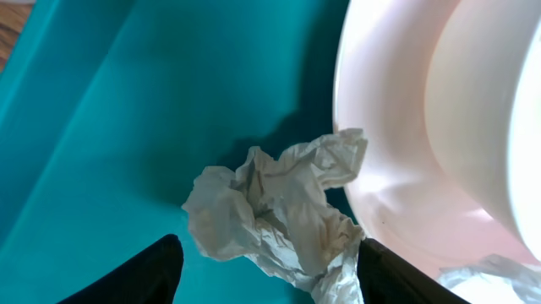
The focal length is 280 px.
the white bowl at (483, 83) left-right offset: Right: 5.5 centimeters.
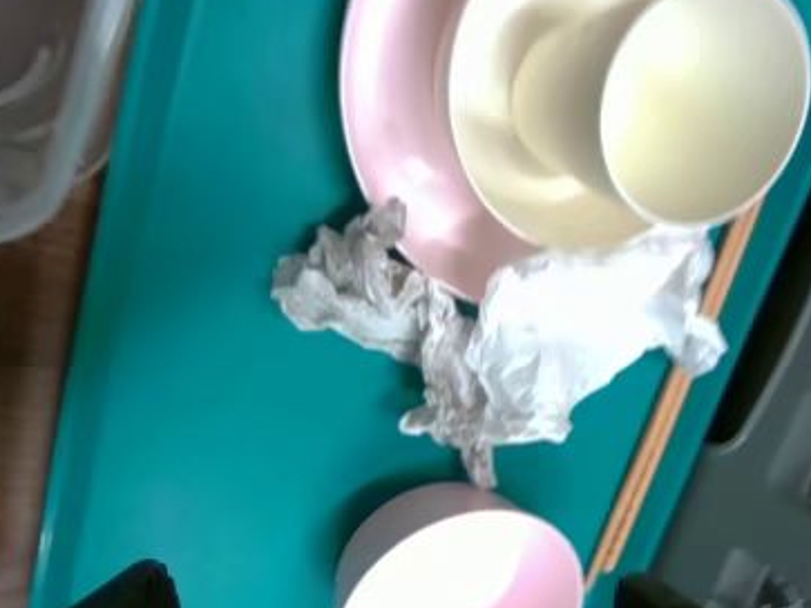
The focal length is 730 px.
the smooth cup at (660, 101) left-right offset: Right: 8.2 centimeters.
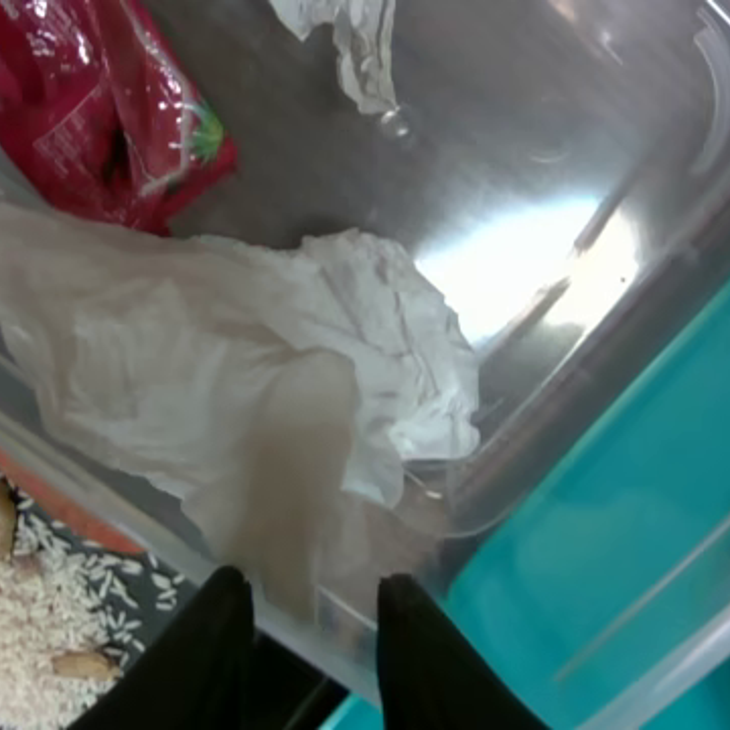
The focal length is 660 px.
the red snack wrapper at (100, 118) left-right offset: Left: 5.3 centimeters.
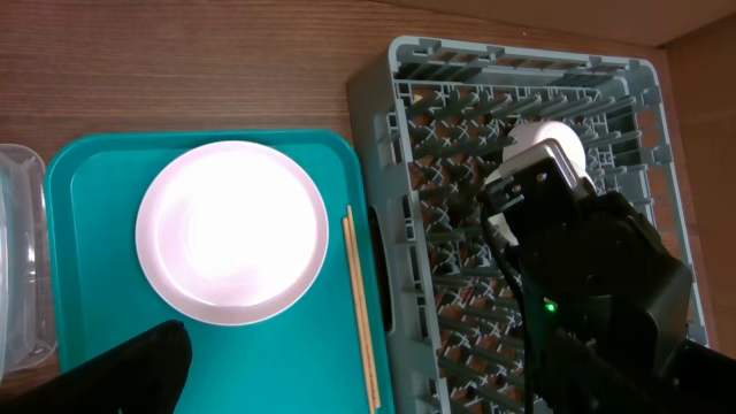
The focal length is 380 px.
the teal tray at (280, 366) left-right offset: Left: 9.5 centimeters.
